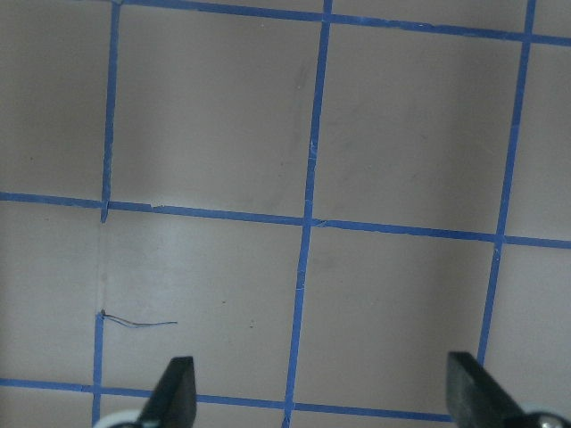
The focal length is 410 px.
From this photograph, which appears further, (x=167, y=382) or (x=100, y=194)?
(x=100, y=194)

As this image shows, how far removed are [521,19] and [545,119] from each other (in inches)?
4.77

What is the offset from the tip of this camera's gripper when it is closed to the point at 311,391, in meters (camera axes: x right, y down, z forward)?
(0.021, 0.171, 0.376)

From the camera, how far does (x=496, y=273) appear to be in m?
0.518

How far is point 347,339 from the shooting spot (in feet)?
1.731

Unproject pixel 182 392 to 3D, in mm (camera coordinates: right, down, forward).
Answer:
(-32, 55, 129)

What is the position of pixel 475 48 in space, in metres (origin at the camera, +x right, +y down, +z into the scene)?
(0.222, -0.196, 0.484)

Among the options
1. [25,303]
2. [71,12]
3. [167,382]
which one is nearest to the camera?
[167,382]

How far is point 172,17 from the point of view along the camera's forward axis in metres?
0.478

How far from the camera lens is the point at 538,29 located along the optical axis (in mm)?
482

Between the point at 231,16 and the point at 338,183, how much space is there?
0.756 feet

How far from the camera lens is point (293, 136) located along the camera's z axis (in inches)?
19.52

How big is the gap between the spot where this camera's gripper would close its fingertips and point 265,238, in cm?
35.4

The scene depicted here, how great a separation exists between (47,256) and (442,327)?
1.645 feet

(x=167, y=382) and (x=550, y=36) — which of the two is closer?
(x=167, y=382)

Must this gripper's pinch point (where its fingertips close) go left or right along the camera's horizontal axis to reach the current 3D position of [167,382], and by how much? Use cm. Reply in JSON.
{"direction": "left", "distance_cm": 4.9}

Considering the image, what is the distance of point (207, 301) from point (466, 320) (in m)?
0.328

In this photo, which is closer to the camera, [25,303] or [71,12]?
[71,12]

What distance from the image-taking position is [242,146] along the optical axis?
0.497 m

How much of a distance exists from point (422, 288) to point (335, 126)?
0.752 ft

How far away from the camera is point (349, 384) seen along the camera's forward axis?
53.5 centimetres

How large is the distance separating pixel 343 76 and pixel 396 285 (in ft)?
0.866

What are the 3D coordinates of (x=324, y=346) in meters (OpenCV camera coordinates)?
(0.048, 0.167, 0.529)

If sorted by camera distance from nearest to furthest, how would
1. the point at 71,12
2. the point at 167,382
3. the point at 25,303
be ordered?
1. the point at 167,382
2. the point at 71,12
3. the point at 25,303

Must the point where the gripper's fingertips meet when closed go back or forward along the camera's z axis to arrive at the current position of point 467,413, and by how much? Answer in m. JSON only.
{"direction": "back", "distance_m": 0.032}

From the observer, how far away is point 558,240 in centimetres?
51.3

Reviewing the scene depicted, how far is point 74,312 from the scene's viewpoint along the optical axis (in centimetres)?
51.9
